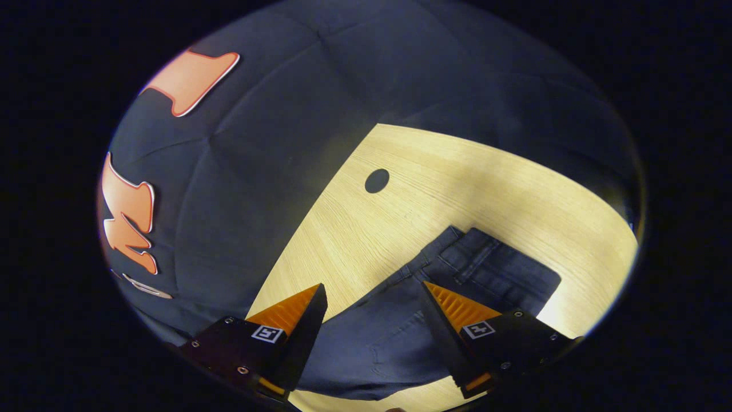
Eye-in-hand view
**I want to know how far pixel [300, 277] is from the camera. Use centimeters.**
39.2 cm

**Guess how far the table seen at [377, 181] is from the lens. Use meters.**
0.369 m

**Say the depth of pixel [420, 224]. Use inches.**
10.5 in

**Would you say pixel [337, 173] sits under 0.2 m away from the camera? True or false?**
False

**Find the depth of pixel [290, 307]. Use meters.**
0.100 m

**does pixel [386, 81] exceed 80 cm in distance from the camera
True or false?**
False

